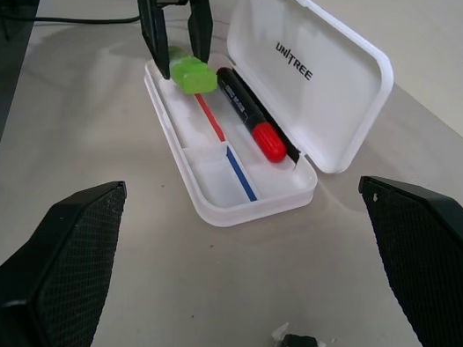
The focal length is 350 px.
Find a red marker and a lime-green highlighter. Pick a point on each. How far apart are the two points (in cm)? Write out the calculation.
Red marker: pixel (263, 133), depth ≈ 26.8 cm
Lime-green highlighter: pixel (191, 73), depth ≈ 26.8 cm
Offset across the image ≈ 7.3 cm
Depth offset = 26.8 - 26.8 = 0.0 cm
Total distance = √(offset across the image² + depth offset²) = √(7.3² + 0.0²) = 7.3 cm
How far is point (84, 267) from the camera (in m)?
0.07
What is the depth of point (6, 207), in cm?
23.6
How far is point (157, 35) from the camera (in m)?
0.27
